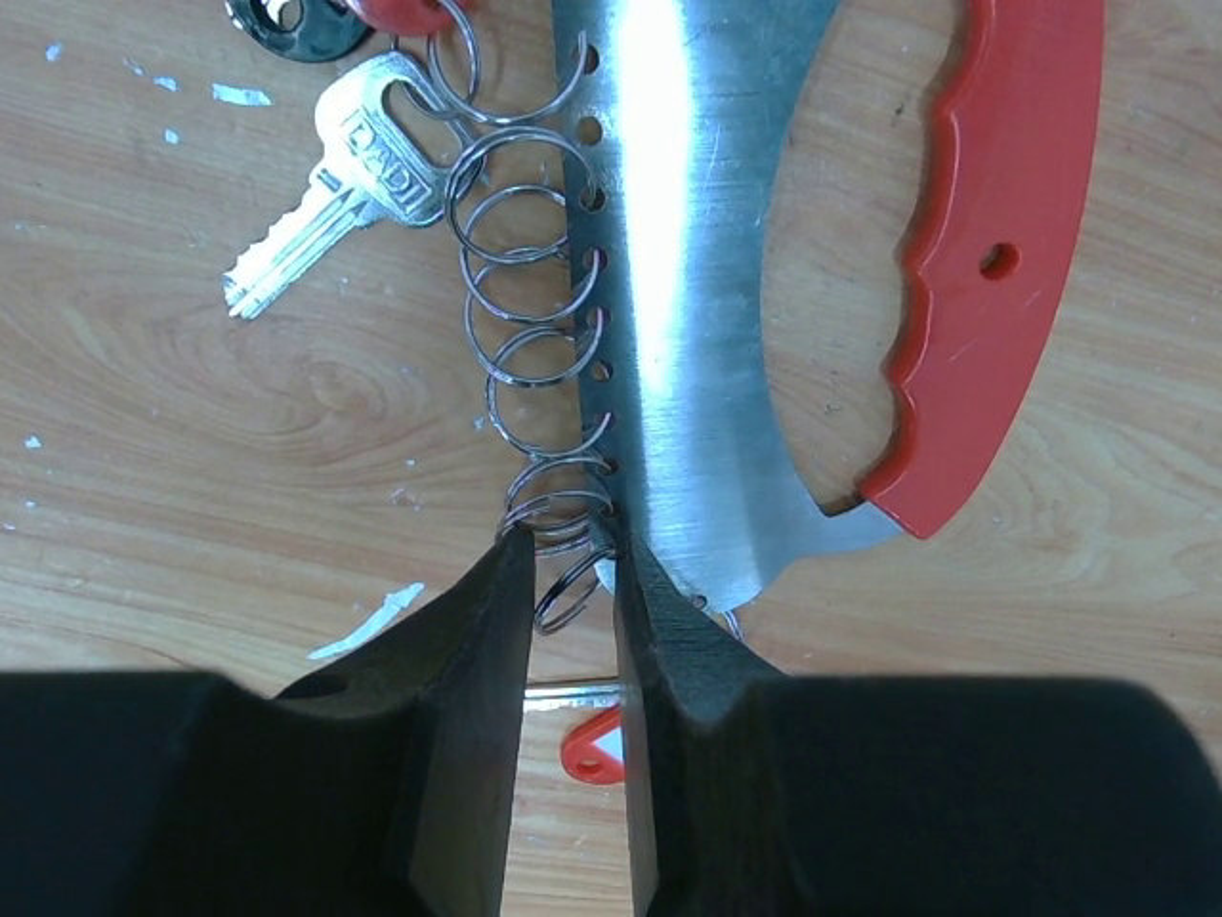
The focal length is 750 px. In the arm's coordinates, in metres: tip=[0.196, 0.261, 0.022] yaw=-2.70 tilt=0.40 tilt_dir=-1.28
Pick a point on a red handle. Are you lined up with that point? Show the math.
Red handle: pixel (1016, 115)
Going straight down, the gripper lands at: (572, 535)
Offset right in the picture ≈ 0.072 m
Offset up in the picture ≈ 0.080 m
Picture right, in the arm's axes = (cos(yaw), sin(yaw)) = (cos(-2.70), sin(-2.70)) = (-0.904, -0.427)
Picture up, in the arm's axes = (-sin(yaw), cos(yaw)) = (0.427, -0.904)
Move = offset right × picture right + offset up × picture up = 0.072 × (-0.904, -0.427) + 0.080 × (0.427, -0.904) = (-0.031, -0.103) m
Target = tip + move = (0.196, 0.261) + (-0.031, -0.103) = (0.165, 0.158) m
Distance to move = √((-0.031)² + (-0.103)²) = 0.108 m
Lined up (within 0.02 m)? 0.108 ≥ 0.02, so no
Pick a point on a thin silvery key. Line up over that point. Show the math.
Thin silvery key: pixel (375, 176)
Going straight down, the gripper lands at: (572, 535)
Offset right in the picture ≈ -0.031 m
Offset up in the picture ≈ 0.071 m
Picture right, in the arm's axes = (cos(yaw), sin(yaw)) = (cos(-2.70), sin(-2.70)) = (-0.904, -0.427)
Picture up, in the arm's axes = (-sin(yaw), cos(yaw)) = (0.427, -0.904)
Move = offset right × picture right + offset up × picture up = -0.031 × (-0.904, -0.427) + 0.071 × (0.427, -0.904) = (0.058, -0.051) m
Target = tip + move = (0.196, 0.261) + (0.058, -0.051) = (0.254, 0.210) m
Distance to move = √(0.058² + (-0.051)²) = 0.077 m
Lined up before moving (within 0.02 m)? 0.077 ≥ 0.02, so no
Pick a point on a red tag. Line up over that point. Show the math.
Red tag: pixel (592, 749)
Going straight down, the gripper lands at: (572, 535)
Offset right in the picture ≈ 0.004 m
Offset up in the picture ≈ -0.066 m
Picture right, in the arm's axes = (cos(yaw), sin(yaw)) = (cos(-2.70), sin(-2.70)) = (-0.904, -0.427)
Picture up, in the arm's axes = (-sin(yaw), cos(yaw)) = (0.427, -0.904)
Move = offset right × picture right + offset up × picture up = 0.004 × (-0.904, -0.427) + (-0.066) × (0.427, -0.904) = (-0.032, 0.058) m
Target = tip + move = (0.196, 0.261) + (-0.032, 0.058) = (0.164, 0.319) m
Distance to move = √((-0.032)² + 0.058²) = 0.066 m
Lined up before moving (within 0.02 m)? 0.066 ≥ 0.02, so no
